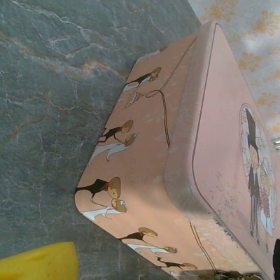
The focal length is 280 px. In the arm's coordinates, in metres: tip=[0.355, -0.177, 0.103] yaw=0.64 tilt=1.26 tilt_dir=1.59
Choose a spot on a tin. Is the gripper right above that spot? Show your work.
Tin: pixel (183, 158)
Where the gripper would land: (15, 262)
Offset right in the picture ≈ 0.019 m
Offset up in the picture ≈ 0.044 m
Picture right, in the arm's axes = (cos(yaw), sin(yaw)) = (cos(0.64), sin(0.64)) = (0.802, 0.597)
Picture up, in the arm's axes = (-sin(yaw), cos(yaw)) = (-0.597, 0.802)
Move = offset right × picture right + offset up × picture up = 0.019 × (0.802, 0.597) + 0.044 × (-0.597, 0.802) = (-0.011, 0.047) m
New position = tip + move = (0.355, -0.177) + (-0.011, 0.047) = (0.344, -0.130) m
Length of the move = √((-0.011)² + 0.047²) = 0.048 m
Lined up (within 0.02 m)? 0.048 ≥ 0.02, so no
